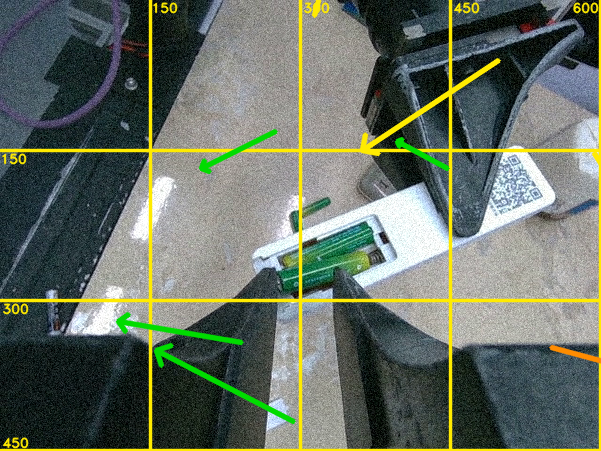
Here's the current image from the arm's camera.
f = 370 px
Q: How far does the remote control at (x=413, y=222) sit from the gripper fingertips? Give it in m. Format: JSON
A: {"estimate_m": 0.059}
